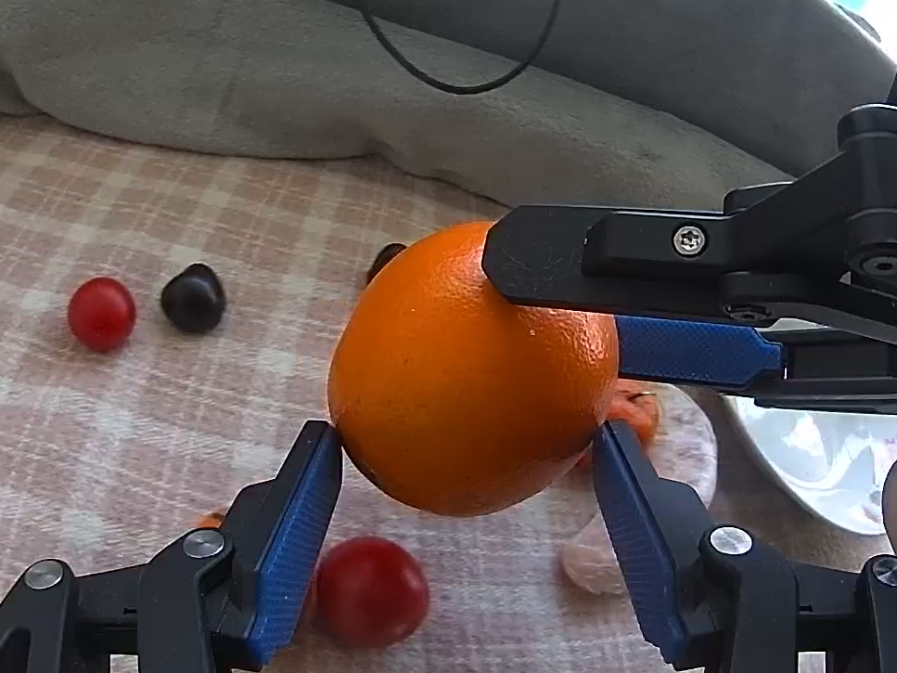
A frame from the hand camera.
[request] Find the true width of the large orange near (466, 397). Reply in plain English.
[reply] The estimated width of the large orange near (466, 397) is 2.1 inches.
